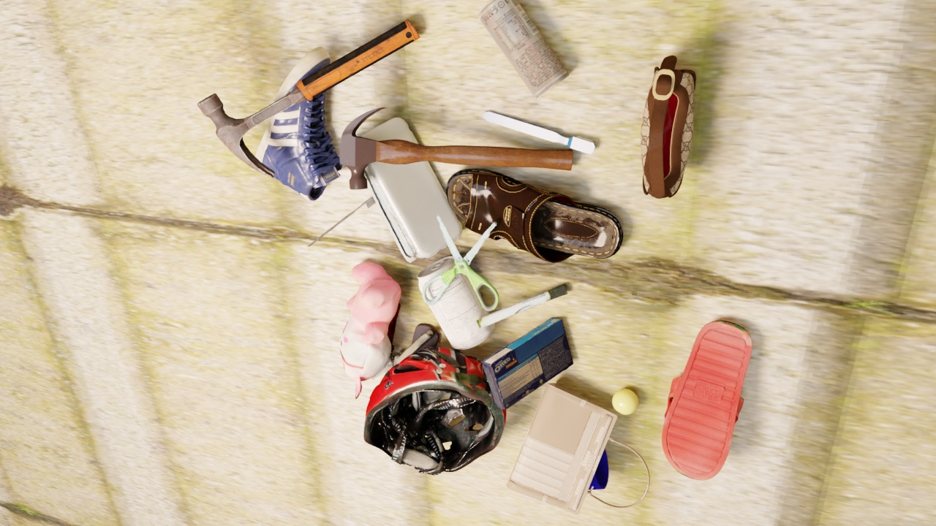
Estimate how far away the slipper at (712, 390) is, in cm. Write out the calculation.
Opposite edges: (729, 321), (684, 475)
Real span across the view ≈ 23.8 cm
Apparent span = √((729 - 684)² + (475 - 321)²) = 160 px
Focal length ≈ 670 px
Depth = focal length · real span / apparent span = 670 · 23.8 / 160 = 99.7 cm
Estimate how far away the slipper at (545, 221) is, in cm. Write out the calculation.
Opposite edges: (446, 190), (619, 248)
Real span across the view ≈ 26.2 cm
Apparent span = √((619 - 446)² + (248 - 190)²) = 182 px
Depth = focal length · real span / apparent span = 670 · 26.2 / 182 = 96.5 cm
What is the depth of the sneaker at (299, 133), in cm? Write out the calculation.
Opposite edges: (299, 61), (313, 200)
Real span across the view ≈ 21.3 cm
Apparent span = √((313 - 299)² + (200 - 61)²) = 140 px
Depth = focal length · real span / apparent span = 670 · 21.3 / 140 = 101.9 cm
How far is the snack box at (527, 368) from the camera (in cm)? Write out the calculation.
Opposite edges: (489, 387), (567, 338)
Real span across the view ≈ 14.0 cm
Apparent span = √((567 - 489)² + (387 - 338)²) = 92 px
Depth = focal length · real span / apparent span = 670 · 14.0 / 92 = 102.0 cm
